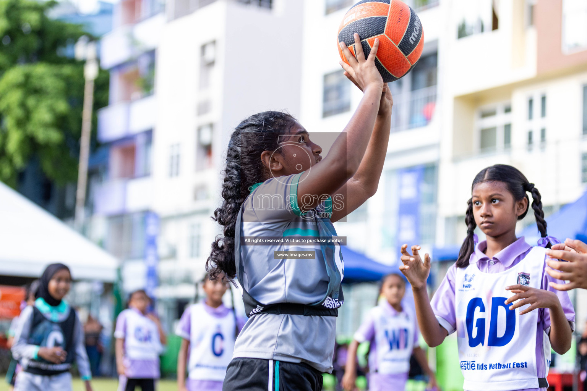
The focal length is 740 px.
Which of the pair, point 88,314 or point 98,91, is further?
point 98,91

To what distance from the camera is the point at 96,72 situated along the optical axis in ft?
95.5

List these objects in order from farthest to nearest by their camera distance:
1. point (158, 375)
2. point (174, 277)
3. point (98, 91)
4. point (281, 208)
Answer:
1. point (98, 91)
2. point (174, 277)
3. point (158, 375)
4. point (281, 208)

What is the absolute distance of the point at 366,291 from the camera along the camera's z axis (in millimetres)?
18000

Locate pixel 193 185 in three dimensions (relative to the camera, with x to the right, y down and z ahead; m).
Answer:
(-3.47, -0.35, 25.56)

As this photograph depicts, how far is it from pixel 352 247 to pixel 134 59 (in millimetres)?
16467

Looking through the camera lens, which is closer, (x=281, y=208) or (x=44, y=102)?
(x=281, y=208)

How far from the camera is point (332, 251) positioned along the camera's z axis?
8.87 ft

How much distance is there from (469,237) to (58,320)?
12.6 ft

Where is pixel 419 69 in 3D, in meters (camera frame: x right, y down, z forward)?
(3.22, -3.21, 18.81)

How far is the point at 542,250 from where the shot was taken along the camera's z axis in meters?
3.39

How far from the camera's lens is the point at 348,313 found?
1791 centimetres

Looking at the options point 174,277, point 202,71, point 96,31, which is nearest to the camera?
point 174,277

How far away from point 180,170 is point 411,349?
768 inches

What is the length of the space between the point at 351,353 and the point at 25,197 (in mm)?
29845

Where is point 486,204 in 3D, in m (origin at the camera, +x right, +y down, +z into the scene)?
(0.90, 0.04, 3.45)

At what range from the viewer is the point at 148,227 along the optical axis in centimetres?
1888

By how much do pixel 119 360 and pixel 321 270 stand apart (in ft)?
21.4

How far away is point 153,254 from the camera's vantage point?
18.7m

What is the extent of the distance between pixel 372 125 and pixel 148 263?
16.7 m

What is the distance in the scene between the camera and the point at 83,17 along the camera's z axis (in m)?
37.8

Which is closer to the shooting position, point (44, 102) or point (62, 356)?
point (62, 356)

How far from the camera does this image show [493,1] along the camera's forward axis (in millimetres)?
16688
